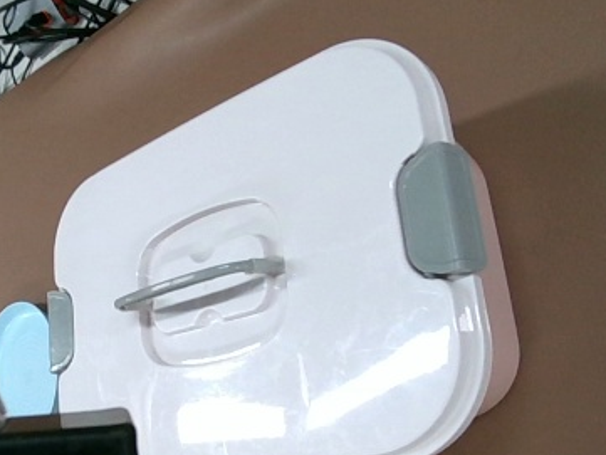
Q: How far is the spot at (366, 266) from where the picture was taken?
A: Estimated at 34.0 cm.
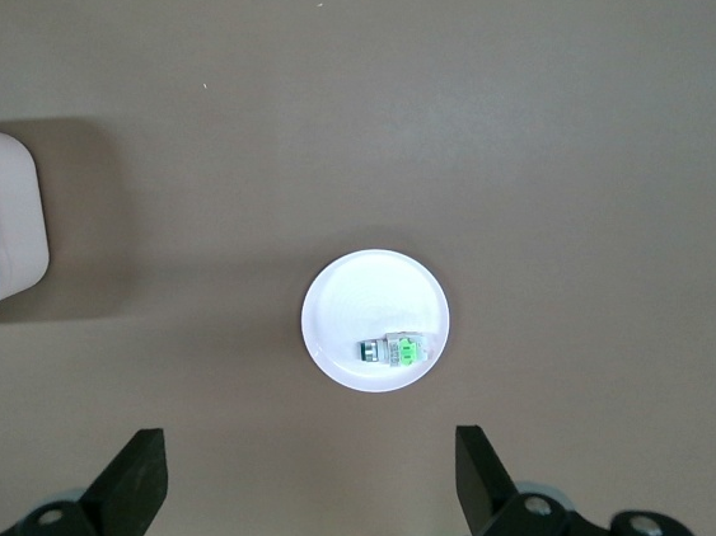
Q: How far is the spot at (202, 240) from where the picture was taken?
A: Estimated at 61.7 cm.
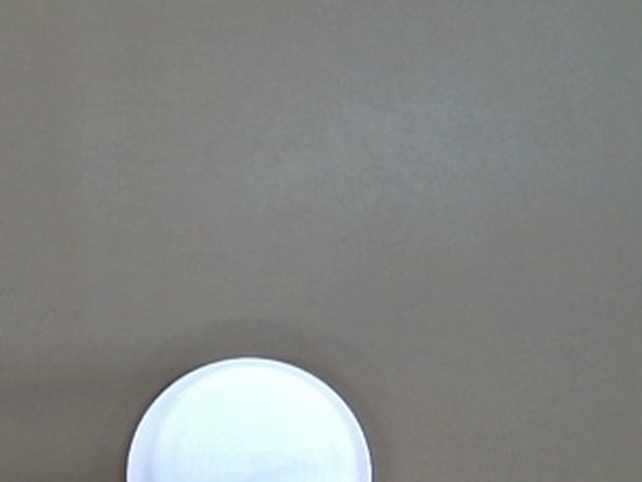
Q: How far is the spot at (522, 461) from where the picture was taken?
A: Estimated at 63.7 cm.
